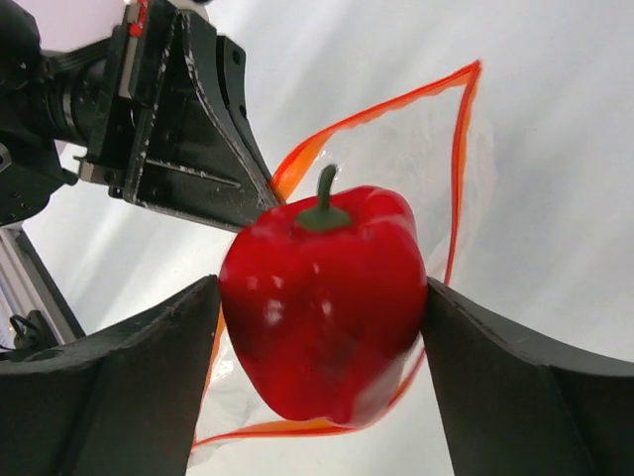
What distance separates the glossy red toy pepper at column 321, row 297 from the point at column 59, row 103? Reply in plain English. Around 21.7 cm.
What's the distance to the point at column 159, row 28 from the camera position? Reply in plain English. About 20.3 cm from the camera.
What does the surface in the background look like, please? A plain, pale white or light grey surface
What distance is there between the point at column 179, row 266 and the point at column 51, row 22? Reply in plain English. Looks like 44.1 cm.
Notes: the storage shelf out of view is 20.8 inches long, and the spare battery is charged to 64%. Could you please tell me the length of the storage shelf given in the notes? The storage shelf is 20.8 inches long.
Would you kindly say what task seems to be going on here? A robot seems to be moving a red pepper into or out of an open bag while another gripper holds the bag's edge.
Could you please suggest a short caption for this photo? A shiny red pepper is held between dark gripper fingers in front of a translucent, orange-edged bag.
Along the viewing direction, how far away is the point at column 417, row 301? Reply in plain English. 12.8 cm from the camera.
